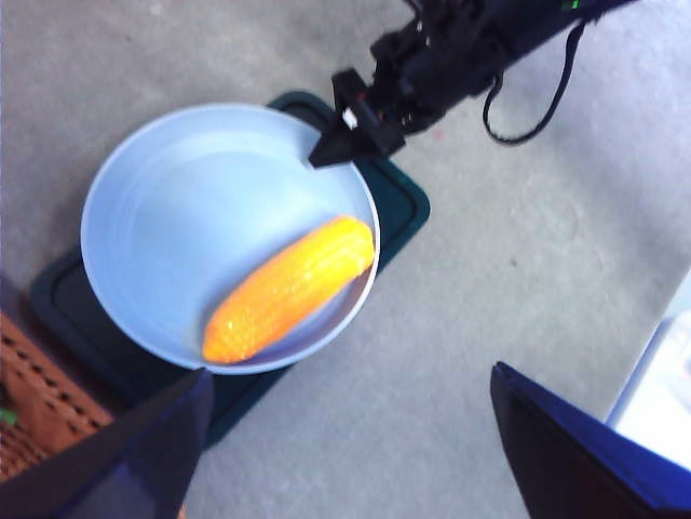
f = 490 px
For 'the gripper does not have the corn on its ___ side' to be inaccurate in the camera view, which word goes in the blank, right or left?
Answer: Left.
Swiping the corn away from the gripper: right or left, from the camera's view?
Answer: Left.
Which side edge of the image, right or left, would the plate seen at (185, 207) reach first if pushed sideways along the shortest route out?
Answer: Left.
